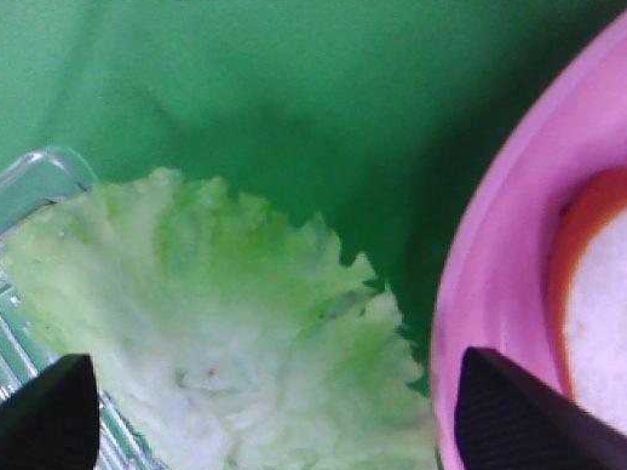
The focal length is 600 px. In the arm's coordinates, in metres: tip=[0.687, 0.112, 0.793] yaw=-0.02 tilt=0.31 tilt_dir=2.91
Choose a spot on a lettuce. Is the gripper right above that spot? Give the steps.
Lettuce: pixel (242, 371)
Going straight down, the gripper lands at: (286, 371)
Gap right in the image ≈ -0.010 m
Gap up in the image ≈ -0.001 m
Image right, in the arm's axes = (cos(yaw), sin(yaw)) = (cos(-0.02), sin(-0.02)) = (1.000, -0.020)
Image up, in the arm's axes = (-sin(yaw), cos(yaw)) = (0.020, 1.000)
Move = gap right * image right + gap up * image up = -0.010 * (1.000, -0.020) + (-0.001) * (0.020, 1.000) = (-0.010, -0.001) m
Target = tip + move = (0.687, 0.112) + (-0.010, -0.001) = (0.677, 0.111) m
Distance to move = sqrt((-0.010)^2 + (-0.001)^2) = 0.010 m
Lined up (within 0.02 m)? 0.010 < 0.02, so yes
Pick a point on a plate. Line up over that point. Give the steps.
Plate: pixel (500, 275)
Going straight down, the gripper lands at: (286, 371)
Gap right in the image ≈ 0.043 m
Gap up in the image ≈ 0.018 m
Image right, in the arm's axes = (cos(yaw), sin(yaw)) = (cos(-0.02), sin(-0.02)) = (1.000, -0.020)
Image up, in the arm's axes = (-sin(yaw), cos(yaw)) = (0.020, 1.000)
Move = gap right * image right + gap up * image up = 0.043 * (1.000, -0.020) + 0.018 * (0.020, 1.000) = (0.043, 0.017) m
Target = tip + move = (0.687, 0.112) + (0.043, 0.017) = (0.730, 0.129) m
Distance to move = sqrt(0.043^2 + 0.017^2) = 0.046 m
Lined up to begin with (within 0.02 m)? 0.046 >= 0.02, so no
